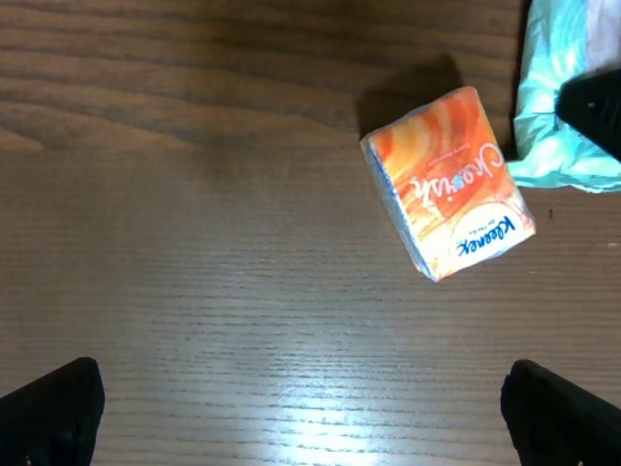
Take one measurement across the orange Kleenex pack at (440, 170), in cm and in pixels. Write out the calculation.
Actual size ≈ 7.3 cm
Edges: (414, 110), (480, 262)
Size in the image = √((480 − 414)² + (262 − 110)²) = 166 px
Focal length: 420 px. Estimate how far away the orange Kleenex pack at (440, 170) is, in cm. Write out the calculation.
Depth = focal length × actual size / size in the image = 420 × 7.3 / 166 = 18.5 cm
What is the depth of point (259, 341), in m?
0.221
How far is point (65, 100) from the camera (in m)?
0.201
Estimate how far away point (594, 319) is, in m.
0.223
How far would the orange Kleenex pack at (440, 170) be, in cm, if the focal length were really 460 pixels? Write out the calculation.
Depth = focal length × actual size / size in the image = 460 × 7.3 / 166 = 20.2 cm
